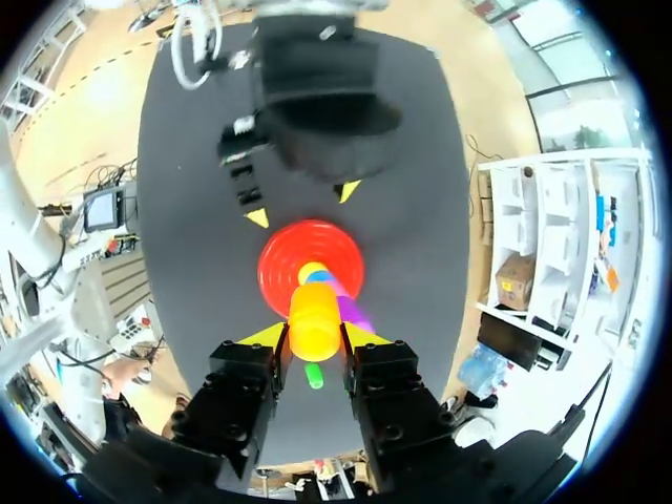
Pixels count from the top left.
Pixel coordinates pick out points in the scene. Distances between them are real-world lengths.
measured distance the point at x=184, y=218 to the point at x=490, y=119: 2.10 metres
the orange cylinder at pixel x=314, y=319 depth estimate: 0.10 metres
